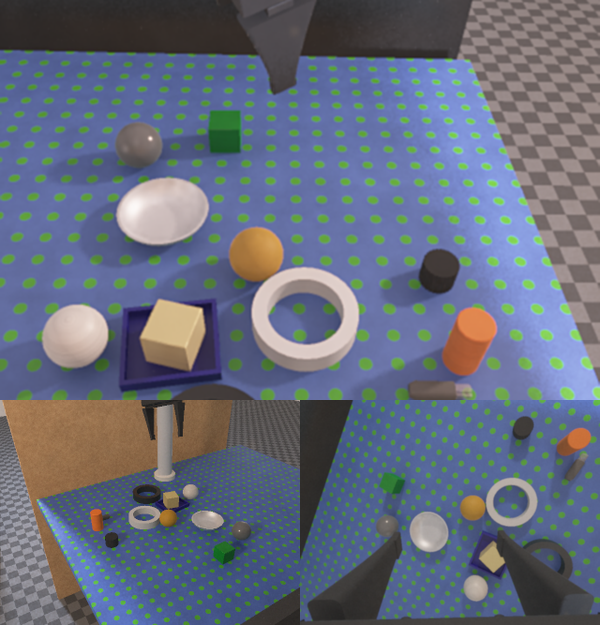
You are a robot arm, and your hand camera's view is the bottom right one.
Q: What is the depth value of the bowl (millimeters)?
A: I'd estimate 471 millimetres.
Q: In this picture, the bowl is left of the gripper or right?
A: From what I can see, left.
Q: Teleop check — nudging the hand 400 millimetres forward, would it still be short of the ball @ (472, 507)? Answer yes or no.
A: no
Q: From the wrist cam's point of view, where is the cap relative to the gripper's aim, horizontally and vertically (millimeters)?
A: 153 millimetres to the right and 109 millimetres up should do it.
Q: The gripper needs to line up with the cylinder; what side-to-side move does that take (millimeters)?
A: For the cylinder: 221 millimetres to the right.
